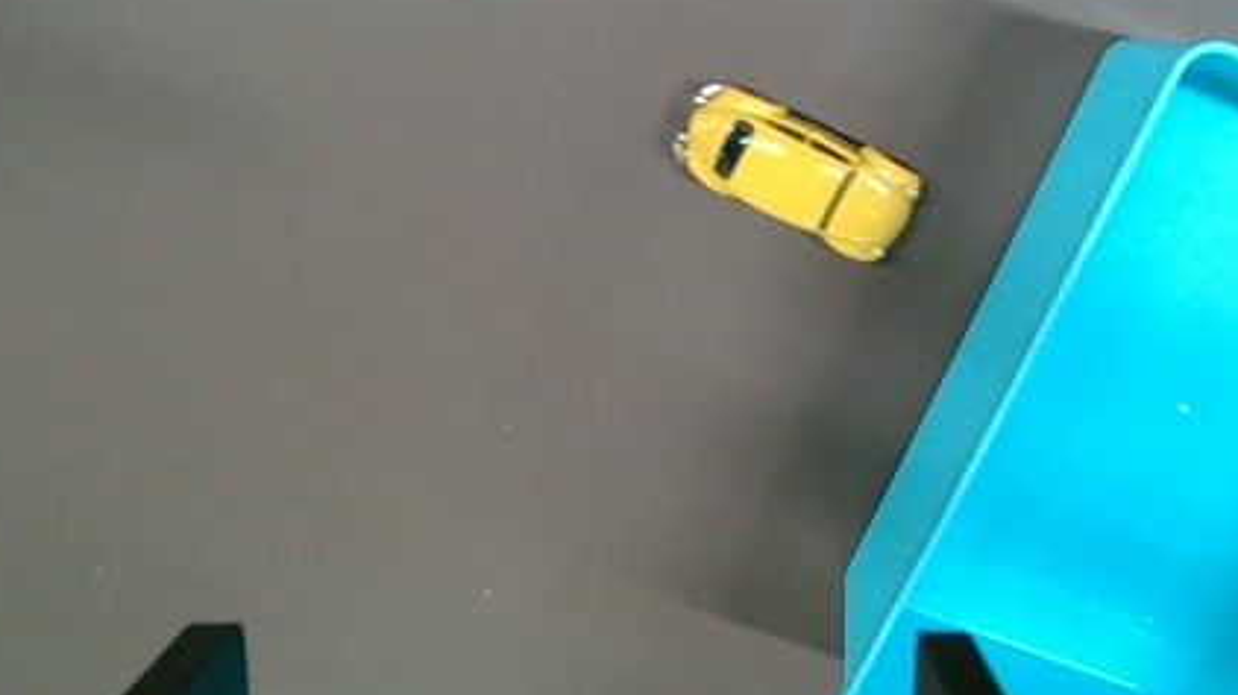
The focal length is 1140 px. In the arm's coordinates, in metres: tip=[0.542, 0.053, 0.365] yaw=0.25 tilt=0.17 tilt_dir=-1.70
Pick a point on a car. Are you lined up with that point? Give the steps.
Car: pixel (799, 174)
Going straight down, the gripper lands at: (685, 157)
Offset right in the image ≈ 0.049 m
Offset up in the image ≈ -0.004 m
Image right, in the arm's axes = (cos(yaw), sin(yaw)) = (cos(0.25), sin(0.25)) = (0.969, 0.247)
Image up, in the arm's axes = (-sin(yaw), cos(yaw)) = (-0.247, 0.969)
Move = offset right · image right + offset up · image up = 0.049 · (0.969, 0.247) + (-0.004) · (-0.247, 0.969) = (0.048, 0.008) m
New position = tip + move = (0.542, 0.053) + (0.048, 0.008) = (0.590, 0.061) m
Distance to move = √(0.048² + 0.008²) = 0.049 m
Lined up (within 0.02 m)? 0.049 ≥ 0.02, so no
